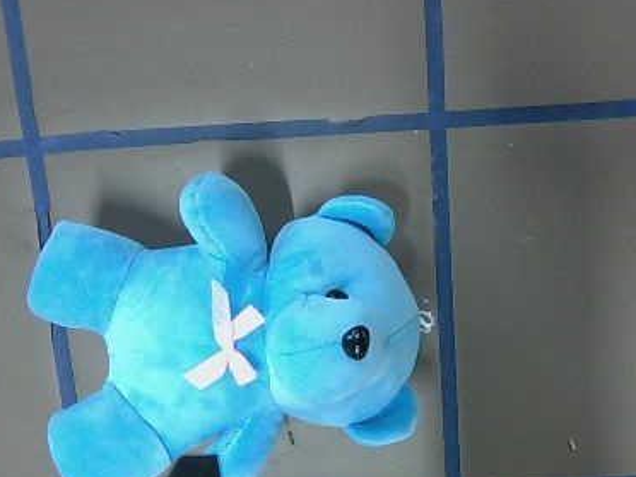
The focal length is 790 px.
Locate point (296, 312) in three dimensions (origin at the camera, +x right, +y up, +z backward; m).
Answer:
(-0.011, -0.038, -0.404)

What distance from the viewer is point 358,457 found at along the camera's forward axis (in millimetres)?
483

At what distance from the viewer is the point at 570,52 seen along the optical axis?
451mm

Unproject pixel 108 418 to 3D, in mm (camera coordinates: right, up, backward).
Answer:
(-109, -95, -424)

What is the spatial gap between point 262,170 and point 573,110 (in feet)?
0.608

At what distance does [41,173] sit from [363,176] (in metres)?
0.189

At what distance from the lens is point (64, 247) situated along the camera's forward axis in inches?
17.03

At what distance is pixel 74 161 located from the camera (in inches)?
19.05

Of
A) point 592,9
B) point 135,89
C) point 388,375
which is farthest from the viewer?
point 135,89

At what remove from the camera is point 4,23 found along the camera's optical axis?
481 millimetres

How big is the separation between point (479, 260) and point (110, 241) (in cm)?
20.9

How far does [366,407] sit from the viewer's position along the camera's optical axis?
0.416m

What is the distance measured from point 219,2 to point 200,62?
3.5cm

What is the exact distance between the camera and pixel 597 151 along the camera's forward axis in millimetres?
454

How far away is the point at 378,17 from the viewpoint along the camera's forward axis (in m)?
0.460

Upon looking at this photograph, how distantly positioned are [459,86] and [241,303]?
0.580ft

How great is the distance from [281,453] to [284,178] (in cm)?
16.9

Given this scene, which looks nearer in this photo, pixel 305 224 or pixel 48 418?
pixel 305 224

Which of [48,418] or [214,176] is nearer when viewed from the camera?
[214,176]

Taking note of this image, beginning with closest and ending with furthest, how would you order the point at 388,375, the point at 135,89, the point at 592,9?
the point at 388,375 < the point at 592,9 < the point at 135,89

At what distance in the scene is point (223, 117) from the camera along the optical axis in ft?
1.552

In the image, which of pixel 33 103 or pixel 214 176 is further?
pixel 33 103

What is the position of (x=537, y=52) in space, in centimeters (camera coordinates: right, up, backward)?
(12.7, 10.8, -45.3)
